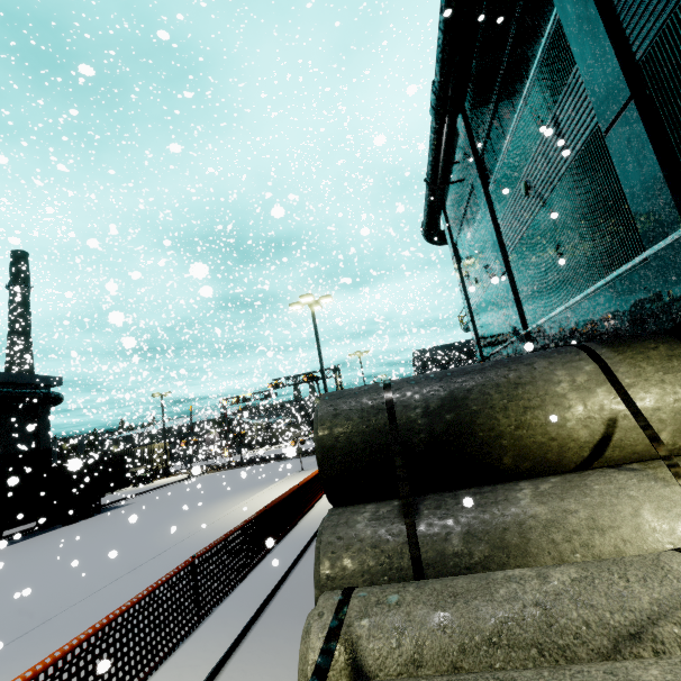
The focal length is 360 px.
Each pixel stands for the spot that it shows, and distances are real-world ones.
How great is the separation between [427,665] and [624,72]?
8.75 metres

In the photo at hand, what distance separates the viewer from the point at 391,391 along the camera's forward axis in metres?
5.80

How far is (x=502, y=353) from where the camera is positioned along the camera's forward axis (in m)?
17.1

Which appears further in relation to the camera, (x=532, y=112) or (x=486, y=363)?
(x=532, y=112)

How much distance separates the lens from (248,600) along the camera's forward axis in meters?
6.89

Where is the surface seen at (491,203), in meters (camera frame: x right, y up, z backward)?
(6.03, 5.42, -14.25)

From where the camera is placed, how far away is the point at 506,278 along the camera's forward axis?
13852 mm

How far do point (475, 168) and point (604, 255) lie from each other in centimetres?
860

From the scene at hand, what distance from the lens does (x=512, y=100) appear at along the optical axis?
11043 mm

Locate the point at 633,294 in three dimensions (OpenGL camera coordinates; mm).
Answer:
(5975, 926, -7234)

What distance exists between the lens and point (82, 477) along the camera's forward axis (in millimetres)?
23841

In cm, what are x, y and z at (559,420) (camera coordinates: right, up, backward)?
(306, -112, -495)

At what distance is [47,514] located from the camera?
2160cm

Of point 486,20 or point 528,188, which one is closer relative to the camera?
point 528,188

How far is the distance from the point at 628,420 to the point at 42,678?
376 inches

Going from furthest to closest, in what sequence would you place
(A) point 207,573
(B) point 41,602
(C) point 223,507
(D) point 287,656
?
(C) point 223,507
(B) point 41,602
(A) point 207,573
(D) point 287,656

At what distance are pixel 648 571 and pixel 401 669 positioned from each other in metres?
1.78

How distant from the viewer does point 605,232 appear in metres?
7.72

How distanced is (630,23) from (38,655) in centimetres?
1482

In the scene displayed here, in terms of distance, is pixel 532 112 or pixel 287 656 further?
pixel 532 112

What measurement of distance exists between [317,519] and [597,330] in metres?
9.86

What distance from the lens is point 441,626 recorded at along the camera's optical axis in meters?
2.37

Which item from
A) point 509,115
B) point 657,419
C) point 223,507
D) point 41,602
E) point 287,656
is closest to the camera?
point 657,419
